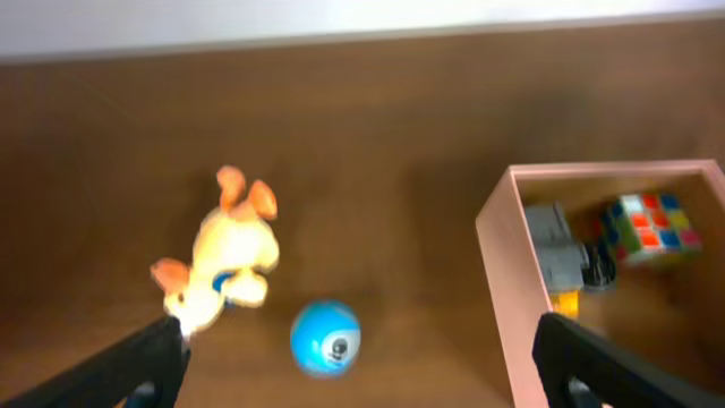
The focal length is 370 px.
Right or left: which way to slide the gripper toward the blue ball? left
Give me the depth of the colour cube at (648,232). 33.5 centimetres
How far is the colour cube at (648,232) displaced sideways from the gripper fingers? right: 26.2 centimetres
